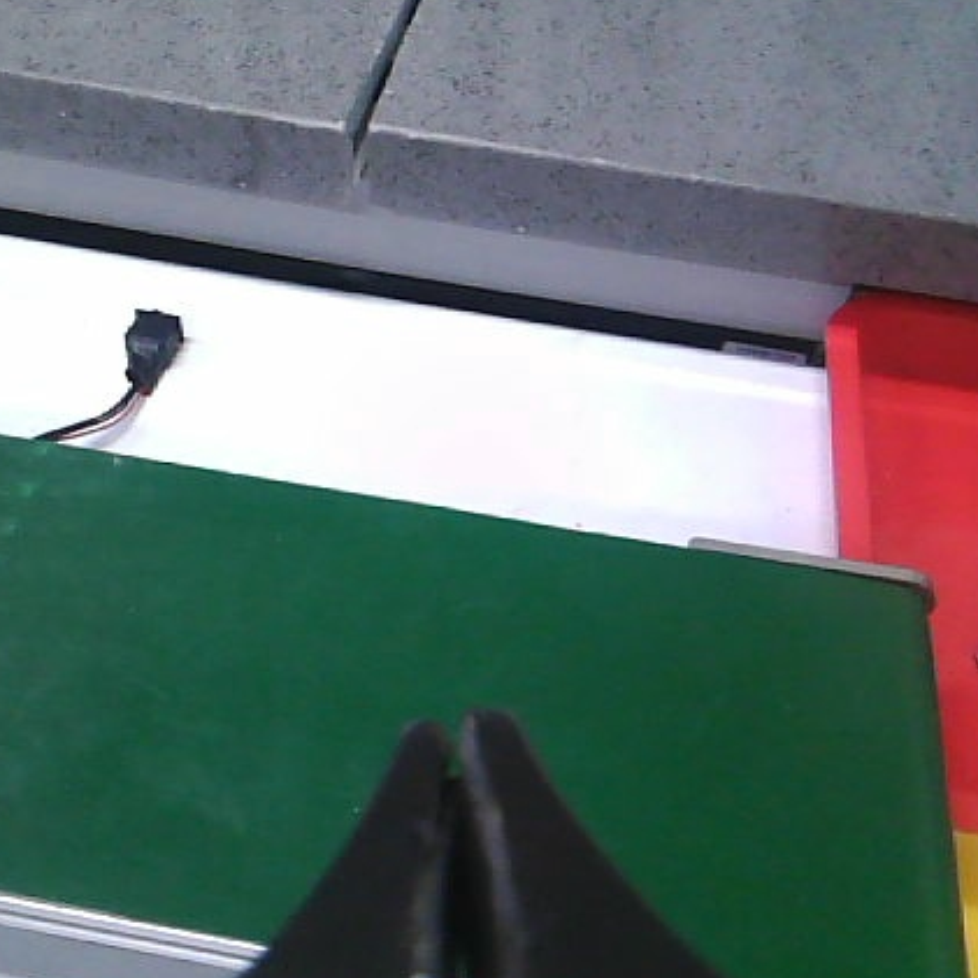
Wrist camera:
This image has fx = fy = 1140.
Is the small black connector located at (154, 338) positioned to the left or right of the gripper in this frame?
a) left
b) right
a)
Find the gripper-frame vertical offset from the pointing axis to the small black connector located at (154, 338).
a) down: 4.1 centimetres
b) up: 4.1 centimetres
a)
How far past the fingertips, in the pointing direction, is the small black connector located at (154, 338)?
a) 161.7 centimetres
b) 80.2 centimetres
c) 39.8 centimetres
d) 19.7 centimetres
c)
